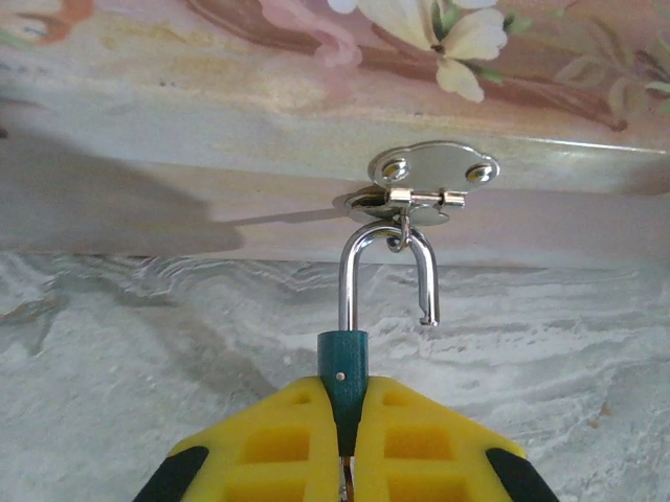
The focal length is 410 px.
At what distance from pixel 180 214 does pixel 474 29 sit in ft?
0.24

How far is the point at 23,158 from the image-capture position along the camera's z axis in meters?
0.07

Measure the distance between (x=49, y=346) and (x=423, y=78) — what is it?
0.12 meters

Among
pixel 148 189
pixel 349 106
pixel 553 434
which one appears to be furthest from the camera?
pixel 553 434

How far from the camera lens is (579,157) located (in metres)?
0.07

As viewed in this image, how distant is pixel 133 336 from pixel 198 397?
0.03 metres

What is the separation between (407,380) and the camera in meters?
0.14

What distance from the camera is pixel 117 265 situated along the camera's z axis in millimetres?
130

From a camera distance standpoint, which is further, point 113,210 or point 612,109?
point 113,210

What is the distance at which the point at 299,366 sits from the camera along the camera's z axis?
131 mm

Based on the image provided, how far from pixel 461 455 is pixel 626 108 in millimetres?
67

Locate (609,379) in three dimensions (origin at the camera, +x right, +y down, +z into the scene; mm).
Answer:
(100, 47, 150)

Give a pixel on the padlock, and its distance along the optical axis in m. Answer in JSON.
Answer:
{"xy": [343, 361], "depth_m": 0.083}

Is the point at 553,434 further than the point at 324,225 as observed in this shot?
Yes

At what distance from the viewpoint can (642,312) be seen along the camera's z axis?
16.2 centimetres

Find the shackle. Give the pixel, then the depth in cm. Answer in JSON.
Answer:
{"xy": [347, 282], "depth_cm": 9.1}

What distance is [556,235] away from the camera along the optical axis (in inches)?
4.79

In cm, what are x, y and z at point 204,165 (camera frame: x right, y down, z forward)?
(-2.4, -1.5, 7.3)

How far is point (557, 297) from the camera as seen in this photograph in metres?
0.16
